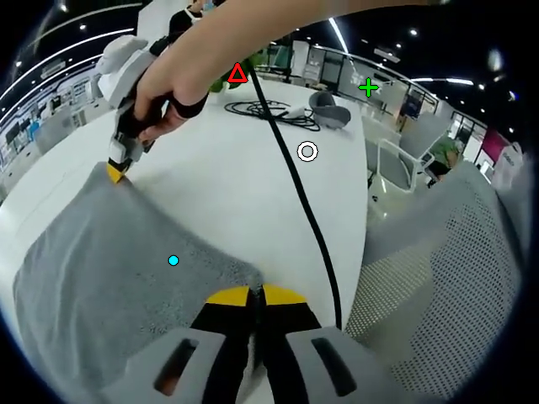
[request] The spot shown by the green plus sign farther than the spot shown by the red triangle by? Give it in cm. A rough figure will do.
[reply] 371
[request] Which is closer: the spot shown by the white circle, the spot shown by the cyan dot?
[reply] spot shown by the cyan dot
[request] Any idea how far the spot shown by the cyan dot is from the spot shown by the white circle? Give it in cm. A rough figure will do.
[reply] 31
